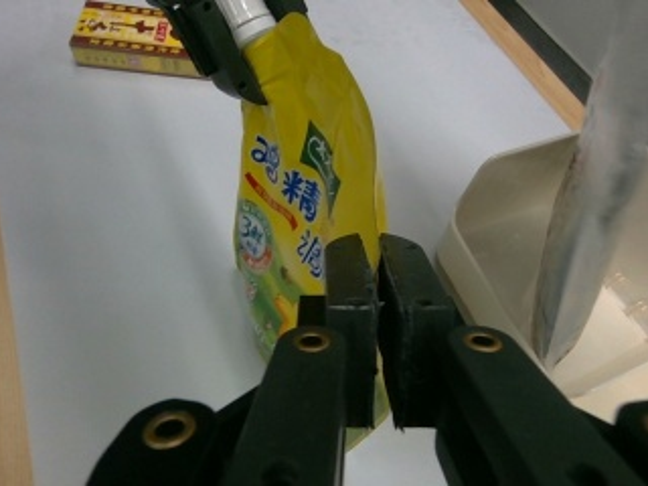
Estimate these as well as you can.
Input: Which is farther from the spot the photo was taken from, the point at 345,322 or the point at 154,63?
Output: point at 154,63
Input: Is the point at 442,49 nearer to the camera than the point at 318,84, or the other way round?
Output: point at 318,84
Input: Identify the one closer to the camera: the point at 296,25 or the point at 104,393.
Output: point at 296,25
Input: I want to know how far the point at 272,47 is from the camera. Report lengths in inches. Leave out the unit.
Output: 5.6
